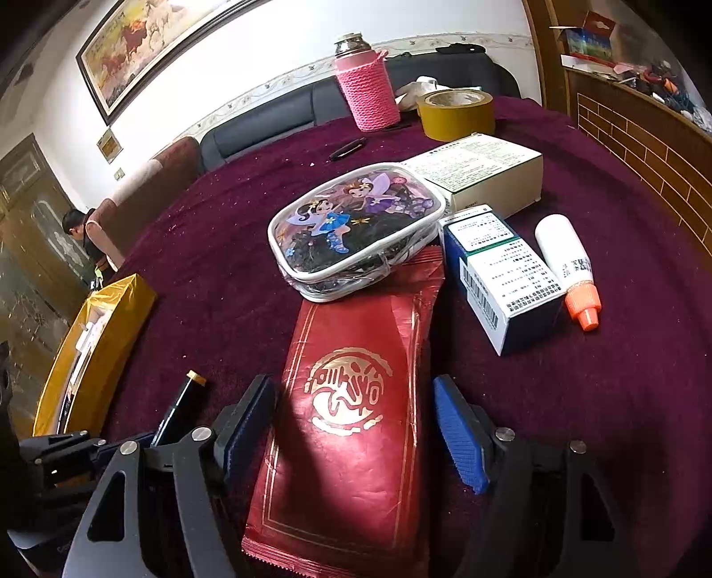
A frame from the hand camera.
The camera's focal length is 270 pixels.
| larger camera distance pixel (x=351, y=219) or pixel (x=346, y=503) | pixel (x=351, y=219) |
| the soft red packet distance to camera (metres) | 0.101 |
